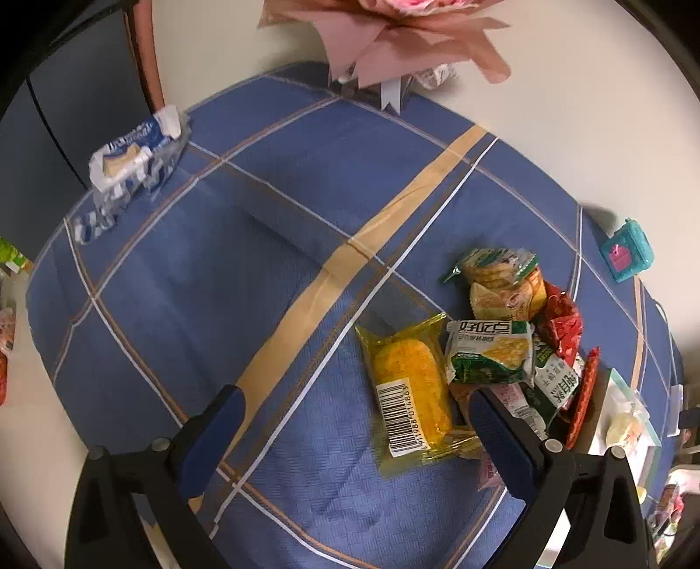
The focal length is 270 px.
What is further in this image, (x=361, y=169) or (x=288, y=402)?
(x=361, y=169)

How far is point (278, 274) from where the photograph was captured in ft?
0.699

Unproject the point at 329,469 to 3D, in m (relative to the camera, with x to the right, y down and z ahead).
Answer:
(-0.017, 0.115, 0.167)

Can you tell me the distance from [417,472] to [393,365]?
94 mm

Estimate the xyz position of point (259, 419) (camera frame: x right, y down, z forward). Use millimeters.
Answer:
(-68, 80, 172)

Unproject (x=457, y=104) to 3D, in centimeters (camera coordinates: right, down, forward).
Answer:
(18.7, -36.5, 35.4)

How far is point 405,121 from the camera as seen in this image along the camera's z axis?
0.323 m

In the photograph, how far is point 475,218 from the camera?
0.267m

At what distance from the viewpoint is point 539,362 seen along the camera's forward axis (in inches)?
7.11

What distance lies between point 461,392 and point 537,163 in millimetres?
440

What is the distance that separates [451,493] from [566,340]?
163 millimetres

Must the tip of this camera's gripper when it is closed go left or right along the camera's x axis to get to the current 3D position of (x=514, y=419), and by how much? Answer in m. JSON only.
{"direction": "right", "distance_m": 0.056}

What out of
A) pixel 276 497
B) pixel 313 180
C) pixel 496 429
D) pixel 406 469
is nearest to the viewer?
pixel 496 429

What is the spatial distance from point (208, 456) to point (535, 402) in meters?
0.222

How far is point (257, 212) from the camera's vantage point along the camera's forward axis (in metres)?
0.232

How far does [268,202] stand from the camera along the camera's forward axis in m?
0.238

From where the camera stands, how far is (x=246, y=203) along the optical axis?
23.5cm

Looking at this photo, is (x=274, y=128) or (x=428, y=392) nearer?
(x=428, y=392)

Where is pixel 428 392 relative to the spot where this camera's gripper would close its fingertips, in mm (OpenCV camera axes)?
(47, 18, 27)

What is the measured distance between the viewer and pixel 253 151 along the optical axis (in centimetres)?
26.4

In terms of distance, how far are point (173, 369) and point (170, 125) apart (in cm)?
30.3

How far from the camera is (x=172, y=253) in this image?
0.207 m

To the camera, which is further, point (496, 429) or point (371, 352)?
point (371, 352)

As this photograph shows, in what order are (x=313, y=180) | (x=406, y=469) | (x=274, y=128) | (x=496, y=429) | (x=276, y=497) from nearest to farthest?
(x=496, y=429), (x=276, y=497), (x=406, y=469), (x=313, y=180), (x=274, y=128)

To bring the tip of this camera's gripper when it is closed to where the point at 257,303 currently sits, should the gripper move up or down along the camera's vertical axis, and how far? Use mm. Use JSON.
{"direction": "up", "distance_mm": 38}

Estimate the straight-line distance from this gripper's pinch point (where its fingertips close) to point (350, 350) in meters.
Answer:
0.069

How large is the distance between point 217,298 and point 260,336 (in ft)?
0.166
